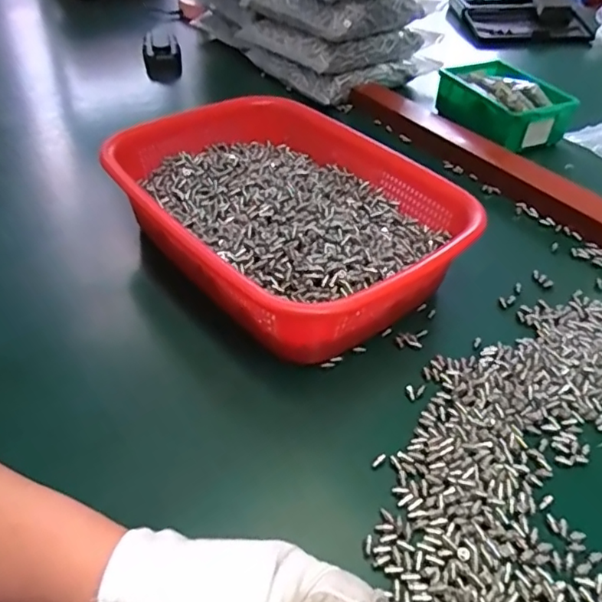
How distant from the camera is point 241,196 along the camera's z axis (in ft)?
1.490

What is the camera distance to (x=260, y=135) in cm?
54.6

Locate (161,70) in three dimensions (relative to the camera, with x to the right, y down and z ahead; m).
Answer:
(-0.203, -0.336, 0.796)

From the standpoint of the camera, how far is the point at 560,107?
0.609 m

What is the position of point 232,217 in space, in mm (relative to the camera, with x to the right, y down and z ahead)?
(-54, -65, 431)

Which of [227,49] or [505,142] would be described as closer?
[505,142]

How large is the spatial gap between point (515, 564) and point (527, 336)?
0.177 metres

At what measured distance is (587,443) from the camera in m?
0.341

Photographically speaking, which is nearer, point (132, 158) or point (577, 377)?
point (577, 377)

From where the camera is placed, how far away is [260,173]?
47.1cm

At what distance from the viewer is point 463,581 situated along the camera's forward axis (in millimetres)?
274

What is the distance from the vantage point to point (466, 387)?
36.8 cm

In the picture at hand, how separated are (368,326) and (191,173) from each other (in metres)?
0.220

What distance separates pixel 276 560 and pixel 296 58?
25.42 inches

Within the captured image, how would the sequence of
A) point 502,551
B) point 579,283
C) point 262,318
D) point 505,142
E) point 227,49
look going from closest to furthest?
point 502,551 → point 262,318 → point 579,283 → point 505,142 → point 227,49

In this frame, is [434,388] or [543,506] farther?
[434,388]

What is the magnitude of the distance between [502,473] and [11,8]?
133.2 cm

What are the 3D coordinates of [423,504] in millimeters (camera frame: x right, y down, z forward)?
(68, 114, 307)

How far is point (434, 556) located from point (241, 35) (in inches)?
28.87

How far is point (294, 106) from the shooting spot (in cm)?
52.6

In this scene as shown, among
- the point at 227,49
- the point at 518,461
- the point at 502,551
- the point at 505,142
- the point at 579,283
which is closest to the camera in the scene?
the point at 502,551

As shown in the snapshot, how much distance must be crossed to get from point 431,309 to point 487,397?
0.092m

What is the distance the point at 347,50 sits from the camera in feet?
2.241
